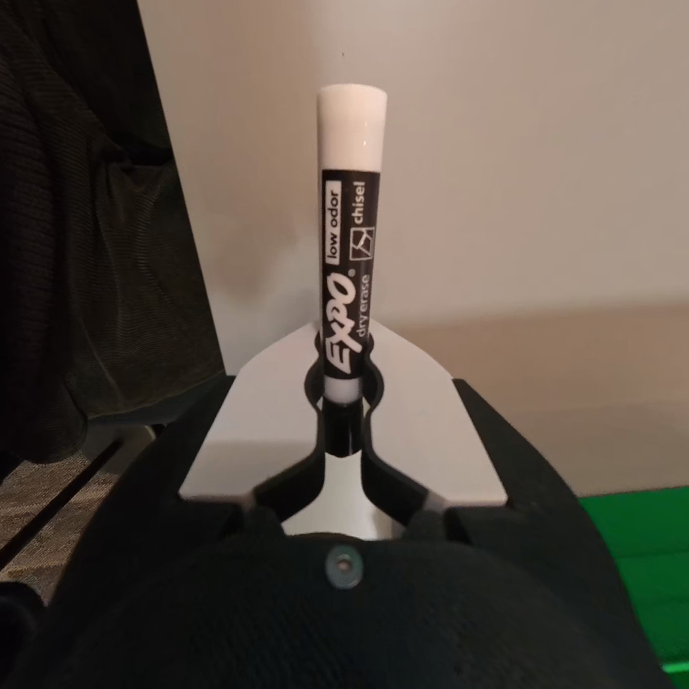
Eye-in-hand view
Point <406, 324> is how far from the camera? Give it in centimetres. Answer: 19.1 centimetres.
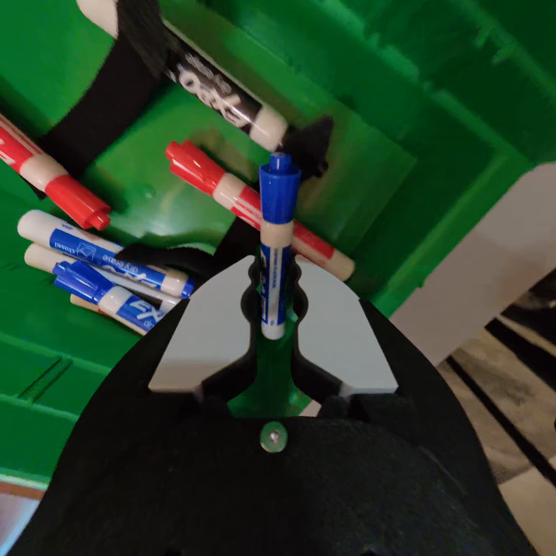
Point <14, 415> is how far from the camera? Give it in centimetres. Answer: 10.9 centimetres.
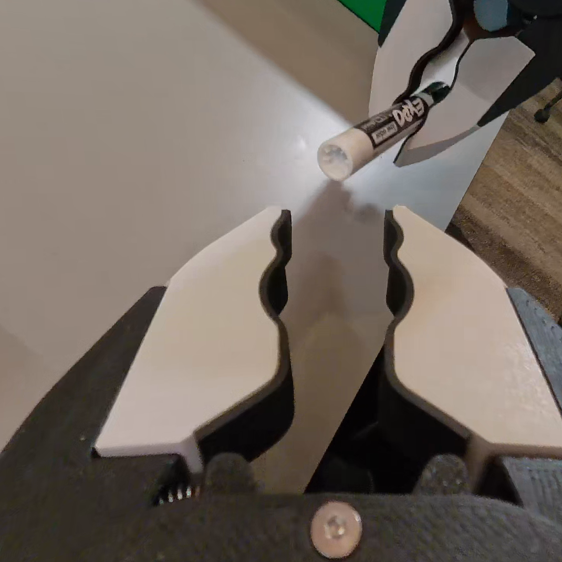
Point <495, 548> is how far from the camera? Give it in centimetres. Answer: 4.8 centimetres.
